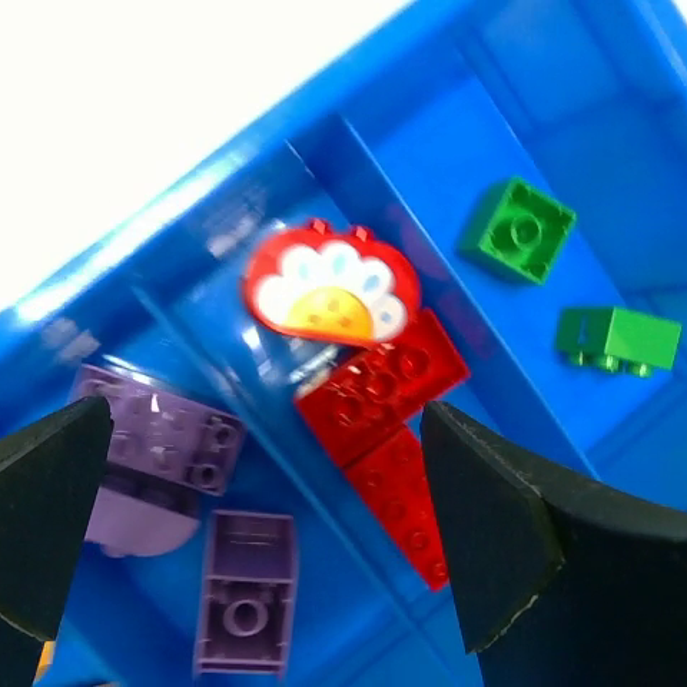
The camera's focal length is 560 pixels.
If I drag the purple rectangular brick at pixel x=254, y=558 straight away from the green brick at pixel x=517, y=232, which way does it move in the image, right or left?
left
From the camera's view, which way, right or left, would the green brick at pixel x=517, y=232 need to slide to meet the gripper?
left
